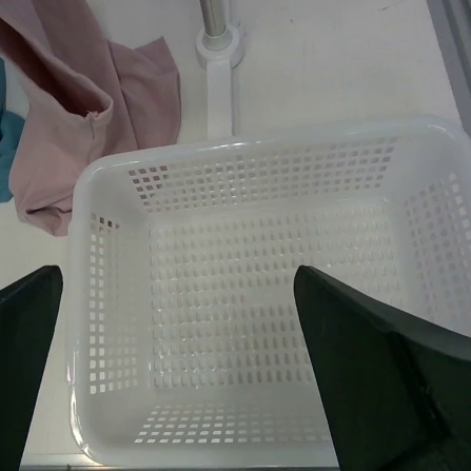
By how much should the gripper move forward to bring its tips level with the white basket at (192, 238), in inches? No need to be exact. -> Roughly 8 inches ahead of the tips.
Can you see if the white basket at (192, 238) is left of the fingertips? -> no
